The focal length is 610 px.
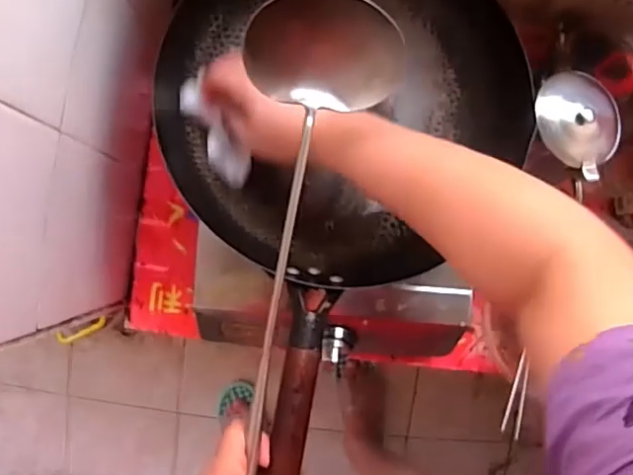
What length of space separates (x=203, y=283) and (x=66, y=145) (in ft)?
0.756

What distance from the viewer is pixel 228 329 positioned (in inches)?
25.93

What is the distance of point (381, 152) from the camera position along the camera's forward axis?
0.436 metres

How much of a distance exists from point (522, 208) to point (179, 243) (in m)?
0.460

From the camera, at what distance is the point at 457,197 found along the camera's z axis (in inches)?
15.33

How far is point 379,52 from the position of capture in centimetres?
39.7

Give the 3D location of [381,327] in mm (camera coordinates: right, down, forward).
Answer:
(69, 95, 638)

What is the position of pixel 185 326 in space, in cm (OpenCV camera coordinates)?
(-16.0, 10.8, 72.5)

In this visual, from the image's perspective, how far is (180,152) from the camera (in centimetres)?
51.4

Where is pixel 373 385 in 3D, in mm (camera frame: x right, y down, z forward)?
(120, 310, 1255)

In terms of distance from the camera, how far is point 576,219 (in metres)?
0.342

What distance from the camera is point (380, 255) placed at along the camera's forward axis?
0.549 metres

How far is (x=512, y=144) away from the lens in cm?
54.4

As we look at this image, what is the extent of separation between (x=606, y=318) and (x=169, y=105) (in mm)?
389

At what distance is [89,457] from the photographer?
120.8 cm
